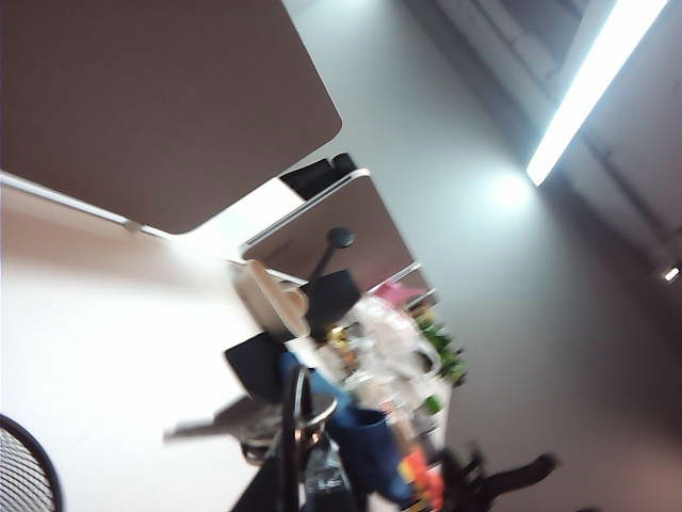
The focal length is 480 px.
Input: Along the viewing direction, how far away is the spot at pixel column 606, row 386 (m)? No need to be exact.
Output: 3.92 m
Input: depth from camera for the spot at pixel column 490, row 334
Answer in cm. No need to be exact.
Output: 408 cm
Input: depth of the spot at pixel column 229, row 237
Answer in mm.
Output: 1121 mm
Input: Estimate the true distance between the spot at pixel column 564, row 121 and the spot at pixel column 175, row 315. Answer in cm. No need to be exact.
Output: 319 cm
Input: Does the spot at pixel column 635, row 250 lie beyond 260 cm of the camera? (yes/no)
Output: yes
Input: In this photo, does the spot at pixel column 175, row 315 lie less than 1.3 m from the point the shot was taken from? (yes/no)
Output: yes
